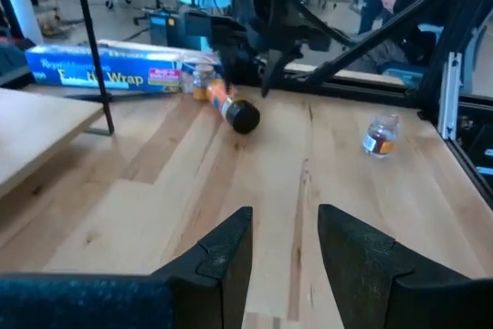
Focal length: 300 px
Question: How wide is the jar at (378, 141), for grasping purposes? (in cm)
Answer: About 4.1 cm

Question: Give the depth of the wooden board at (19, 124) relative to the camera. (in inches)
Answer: About 13.3 in

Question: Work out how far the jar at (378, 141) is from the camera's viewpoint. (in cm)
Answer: About 41.4 cm

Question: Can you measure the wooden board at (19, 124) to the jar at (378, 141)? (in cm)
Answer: About 45.1 cm

